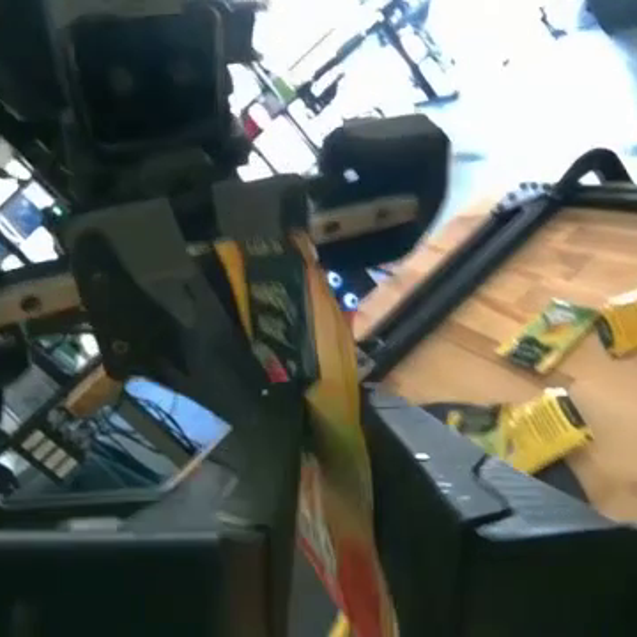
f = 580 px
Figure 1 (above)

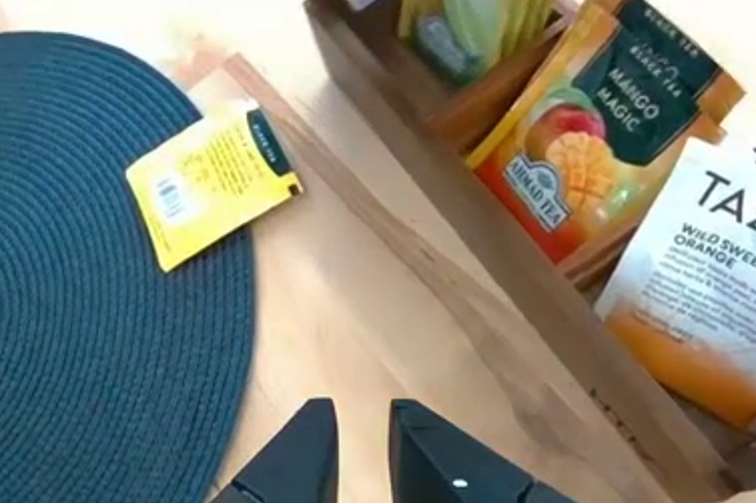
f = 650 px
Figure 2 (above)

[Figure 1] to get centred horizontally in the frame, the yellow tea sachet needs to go left.
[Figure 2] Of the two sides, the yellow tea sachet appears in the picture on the left.
